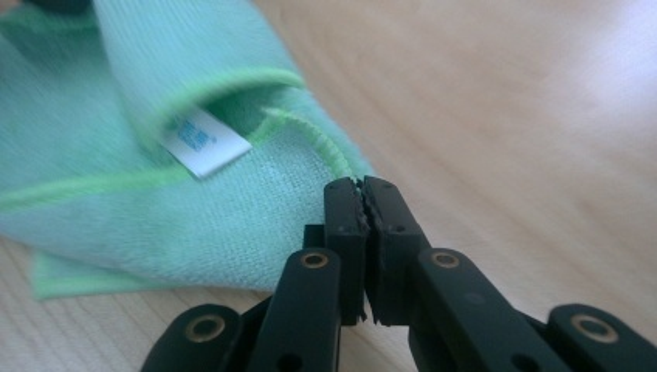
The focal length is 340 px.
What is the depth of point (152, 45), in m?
0.108
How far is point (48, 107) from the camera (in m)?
0.146
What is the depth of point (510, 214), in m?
0.137
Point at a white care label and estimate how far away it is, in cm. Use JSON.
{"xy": [203, 143], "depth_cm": 12.3}
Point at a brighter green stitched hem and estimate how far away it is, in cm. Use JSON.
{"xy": [206, 90], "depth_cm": 10.9}
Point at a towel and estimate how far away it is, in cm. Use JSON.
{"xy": [129, 225], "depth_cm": 11.3}
